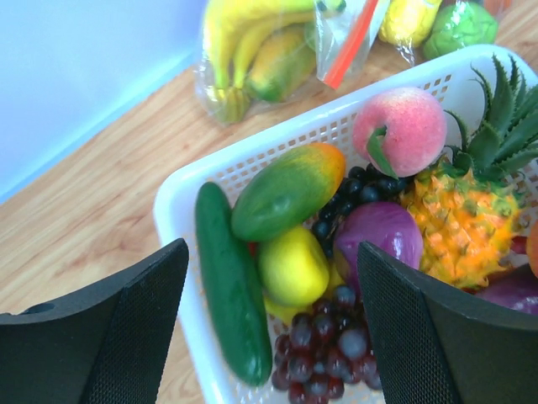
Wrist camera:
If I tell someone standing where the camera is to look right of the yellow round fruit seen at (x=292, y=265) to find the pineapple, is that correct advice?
yes
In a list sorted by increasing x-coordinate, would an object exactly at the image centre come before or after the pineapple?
before
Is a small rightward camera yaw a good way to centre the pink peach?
yes
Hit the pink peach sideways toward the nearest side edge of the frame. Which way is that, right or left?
right
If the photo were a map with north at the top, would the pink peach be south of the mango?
no
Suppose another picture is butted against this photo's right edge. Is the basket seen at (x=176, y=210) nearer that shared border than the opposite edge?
no
